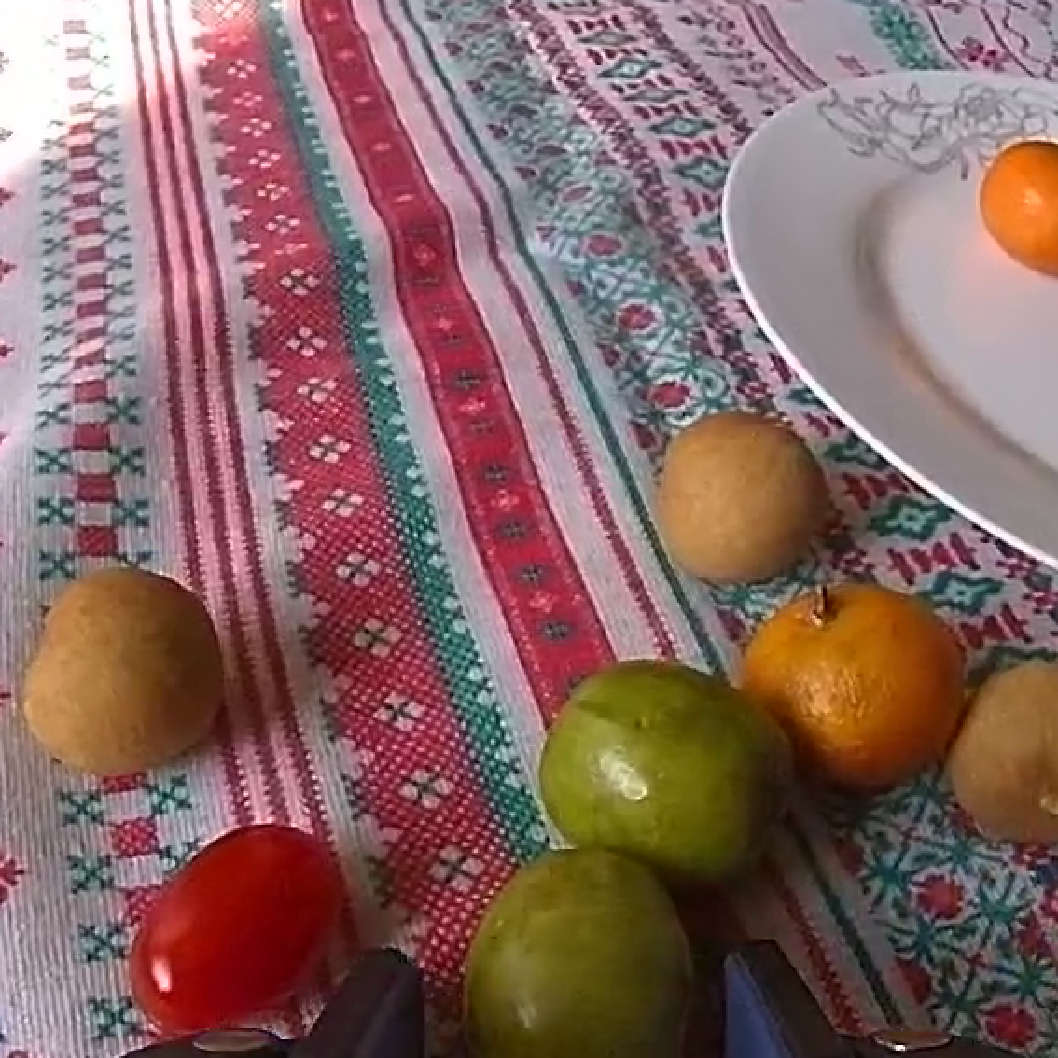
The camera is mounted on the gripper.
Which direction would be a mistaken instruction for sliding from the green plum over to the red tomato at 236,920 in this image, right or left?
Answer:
Right
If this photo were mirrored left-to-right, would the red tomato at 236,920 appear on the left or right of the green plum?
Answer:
Right
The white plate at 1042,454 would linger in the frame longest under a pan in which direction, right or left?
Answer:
Right
